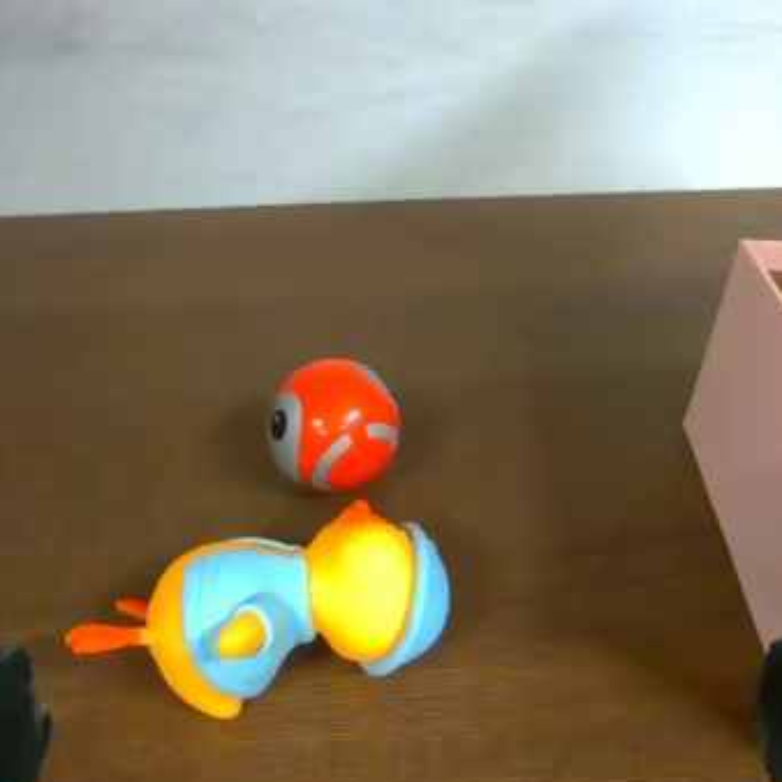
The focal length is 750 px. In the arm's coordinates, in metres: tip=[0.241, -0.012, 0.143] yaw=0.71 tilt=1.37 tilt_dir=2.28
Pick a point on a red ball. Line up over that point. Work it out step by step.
Red ball: pixel (336, 415)
Going straight down, the gripper lands: below the picture
Gap right in the picture ≈ -0.028 m
Gap up in the picture ≈ 0.191 m
Picture right, in the arm's axes = (cos(yaw), sin(yaw)) = (cos(0.71), sin(0.71)) = (0.758, 0.652)
Picture up, in the arm's axes = (-sin(yaw), cos(yaw)) = (-0.652, 0.758)
Move = gap right × picture right + gap up × picture up = -0.028 × (0.758, 0.652) + 0.191 × (-0.652, 0.758) = (-0.146, 0.127) m
New position = tip + move = (0.241, -0.012) + (-0.146, 0.127) = (0.095, 0.115) m
Distance to move = √((-0.146)² + 0.127²) = 0.194 m
Lined up already (within 0.02 m)? 0.194 ≥ 0.02, so no
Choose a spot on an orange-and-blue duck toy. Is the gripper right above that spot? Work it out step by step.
Orange-and-blue duck toy: pixel (253, 593)
Going straight down, the gripper lands: below the picture
Gap right in the picture ≈ -0.047 m
Gap up in the picture ≈ 0.099 m
Picture right, in the arm's axes = (cos(yaw), sin(yaw)) = (cos(0.71), sin(0.71)) = (0.758, 0.652)
Picture up, in the arm's axes = (-sin(yaw), cos(yaw)) = (-0.652, 0.758)
Move = gap right × picture right + gap up × picture up = -0.047 × (0.758, 0.652) + 0.099 × (-0.652, 0.758) = (-0.100, 0.044) m
New position = tip + move = (0.241, -0.012) + (-0.100, 0.044) = (0.141, 0.032) m
Distance to move = √((-0.100)² + 0.044²) = 0.109 m
Lined up (within 0.02 m)? 0.109 ≥ 0.02, so no
